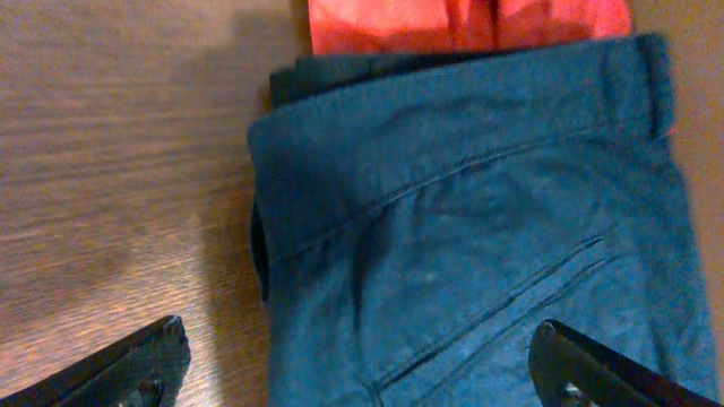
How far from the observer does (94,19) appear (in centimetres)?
11.8

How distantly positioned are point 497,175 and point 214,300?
0.134 m

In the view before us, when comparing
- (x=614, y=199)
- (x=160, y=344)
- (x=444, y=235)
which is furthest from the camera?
(x=614, y=199)

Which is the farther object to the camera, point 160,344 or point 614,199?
point 614,199

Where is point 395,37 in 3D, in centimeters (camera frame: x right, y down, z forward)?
(1.6, -7.4, 16.4)

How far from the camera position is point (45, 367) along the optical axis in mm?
104

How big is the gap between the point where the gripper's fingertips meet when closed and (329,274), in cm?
4.6

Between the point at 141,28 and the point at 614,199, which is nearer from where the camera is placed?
the point at 141,28

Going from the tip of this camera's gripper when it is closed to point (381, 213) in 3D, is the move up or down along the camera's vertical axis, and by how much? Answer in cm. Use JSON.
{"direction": "up", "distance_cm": 3.0}

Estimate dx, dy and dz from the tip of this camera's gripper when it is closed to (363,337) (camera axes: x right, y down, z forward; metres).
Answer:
(0.002, 0.018, 0.047)

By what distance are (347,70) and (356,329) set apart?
0.334ft

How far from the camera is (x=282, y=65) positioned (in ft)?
0.486

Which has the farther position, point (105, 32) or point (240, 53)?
point (240, 53)

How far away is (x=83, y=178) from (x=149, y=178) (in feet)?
0.059

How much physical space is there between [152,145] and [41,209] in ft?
0.117

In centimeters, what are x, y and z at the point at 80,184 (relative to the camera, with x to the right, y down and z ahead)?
(-8.5, -0.5, 11.2)

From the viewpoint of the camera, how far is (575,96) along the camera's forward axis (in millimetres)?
189

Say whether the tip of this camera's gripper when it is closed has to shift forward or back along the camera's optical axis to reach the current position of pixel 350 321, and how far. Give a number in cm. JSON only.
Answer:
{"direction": "forward", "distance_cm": 4.5}

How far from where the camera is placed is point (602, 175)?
19.8 centimetres

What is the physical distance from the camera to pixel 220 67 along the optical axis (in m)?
0.136

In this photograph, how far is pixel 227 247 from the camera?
0.132 m

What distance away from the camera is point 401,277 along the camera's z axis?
152 millimetres

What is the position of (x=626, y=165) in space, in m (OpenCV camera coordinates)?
(0.148, -0.020, 0.202)

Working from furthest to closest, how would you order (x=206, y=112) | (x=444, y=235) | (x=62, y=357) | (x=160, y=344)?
(x=444, y=235) > (x=206, y=112) > (x=62, y=357) > (x=160, y=344)

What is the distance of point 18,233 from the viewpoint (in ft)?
0.339

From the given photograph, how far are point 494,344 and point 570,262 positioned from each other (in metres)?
0.062

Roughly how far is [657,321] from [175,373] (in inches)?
9.81
